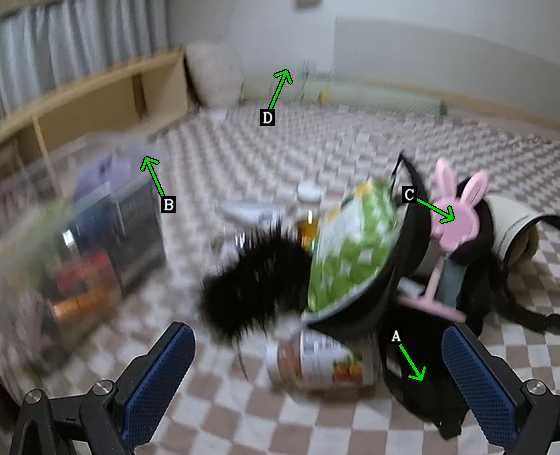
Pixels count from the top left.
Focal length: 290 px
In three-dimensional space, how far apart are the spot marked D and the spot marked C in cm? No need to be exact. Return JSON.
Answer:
{"value_cm": 120}
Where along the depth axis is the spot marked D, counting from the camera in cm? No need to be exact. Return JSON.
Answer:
{"value_cm": 125}
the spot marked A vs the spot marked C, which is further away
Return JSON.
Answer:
{"value": "spot marked C"}
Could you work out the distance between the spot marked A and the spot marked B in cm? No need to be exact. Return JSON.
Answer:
{"value_cm": 46}
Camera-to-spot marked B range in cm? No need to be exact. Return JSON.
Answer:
{"value_cm": 39}
